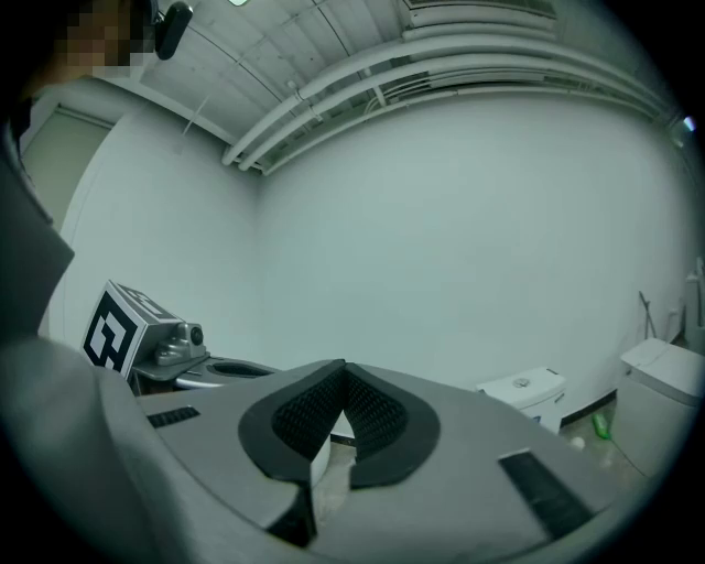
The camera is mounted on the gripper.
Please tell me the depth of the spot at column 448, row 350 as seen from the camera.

760 millimeters

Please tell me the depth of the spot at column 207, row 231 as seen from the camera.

1099 millimeters

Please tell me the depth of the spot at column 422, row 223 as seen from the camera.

871 millimeters

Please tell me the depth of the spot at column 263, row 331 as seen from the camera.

1330 millimeters

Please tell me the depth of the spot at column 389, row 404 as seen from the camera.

62 millimeters

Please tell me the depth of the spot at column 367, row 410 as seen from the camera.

76 millimeters

